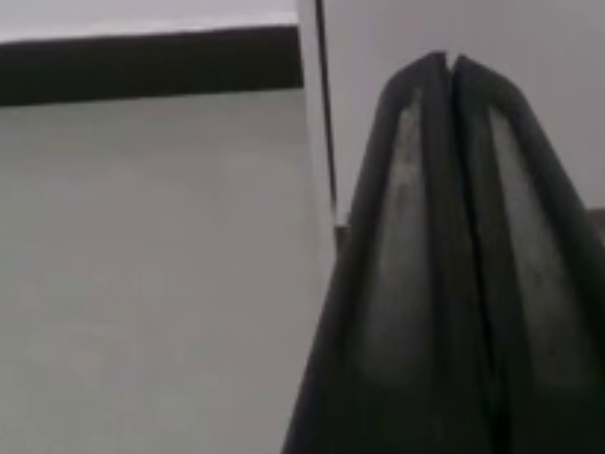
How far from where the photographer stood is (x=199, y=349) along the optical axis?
2.045ft

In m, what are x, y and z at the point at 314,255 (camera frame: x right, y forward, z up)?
(0.008, 0.653, -0.018)

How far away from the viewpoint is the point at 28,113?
0.724m

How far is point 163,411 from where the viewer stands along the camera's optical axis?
0.603 m

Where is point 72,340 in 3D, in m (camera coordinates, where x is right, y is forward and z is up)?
(-0.146, 0.631, -0.071)

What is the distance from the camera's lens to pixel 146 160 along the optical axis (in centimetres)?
69.8

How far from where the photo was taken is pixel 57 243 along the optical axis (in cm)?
66.9

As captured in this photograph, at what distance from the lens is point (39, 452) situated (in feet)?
1.954

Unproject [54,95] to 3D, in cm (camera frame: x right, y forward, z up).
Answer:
(-18.2, 71.4, 9.8)

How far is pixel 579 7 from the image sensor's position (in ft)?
1.338

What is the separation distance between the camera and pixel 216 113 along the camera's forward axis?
2.338 ft

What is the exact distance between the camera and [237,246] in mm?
658
